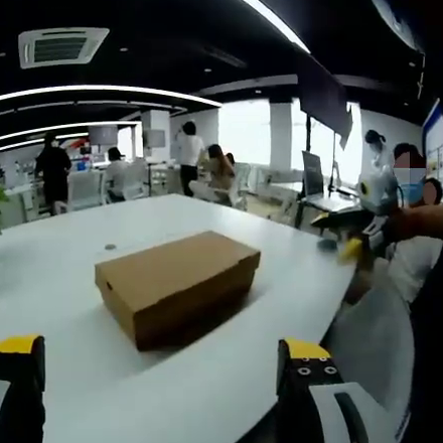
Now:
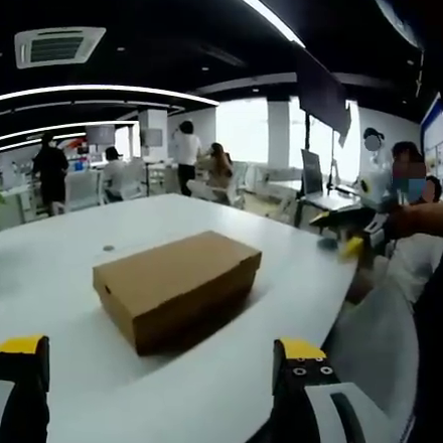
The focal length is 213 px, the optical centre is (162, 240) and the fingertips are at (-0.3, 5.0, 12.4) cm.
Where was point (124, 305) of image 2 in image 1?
[124, 301]
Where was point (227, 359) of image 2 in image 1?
[225, 356]
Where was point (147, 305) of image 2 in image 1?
[147, 301]
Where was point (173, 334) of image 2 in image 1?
[172, 330]
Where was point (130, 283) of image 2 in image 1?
[131, 280]
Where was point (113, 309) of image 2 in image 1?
[114, 305]
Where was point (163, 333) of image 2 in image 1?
[162, 329]
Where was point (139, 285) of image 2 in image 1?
[140, 282]
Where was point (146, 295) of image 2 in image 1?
[146, 292]
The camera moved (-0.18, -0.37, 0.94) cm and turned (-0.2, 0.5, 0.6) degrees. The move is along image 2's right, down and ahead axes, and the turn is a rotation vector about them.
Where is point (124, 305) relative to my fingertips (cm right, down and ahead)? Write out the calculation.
In image 1: (124, 301)
Lens distortion: small
Without the rotation = (124, 301) rotated by (0.2, -0.5, -0.6) degrees = (123, 301)
Parallax in y = 301 − 305 = -4 px, too small to triangulate
Depth ≈ 28.0 cm
Right of the camera ≈ -5.2 cm
Down from the camera ≈ 8.9 cm
From the fingertips = (right, down, depth) − fingertips = (-5.2, 8.9, 28.0) − (-0.3, 5.0, 12.4) = (-4.9, 3.9, 15.6) cm
Is that point where the fingertips would close? no
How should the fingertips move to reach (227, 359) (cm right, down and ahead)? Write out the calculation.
In image 1: (225, 356)
Lens distortion: too large to triangulate
Depth ≈ 28.1 cm
Right of the camera ≈ 10.0 cm
Down from the camera ≈ 18.4 cm
From the fingertips = (right, down, depth) − fingertips = (10.0, 18.4, 28.1) − (-0.3, 5.0, 12.4) = (10.3, 13.4, 15.7) cm
Is that point where the fingertips would close? no
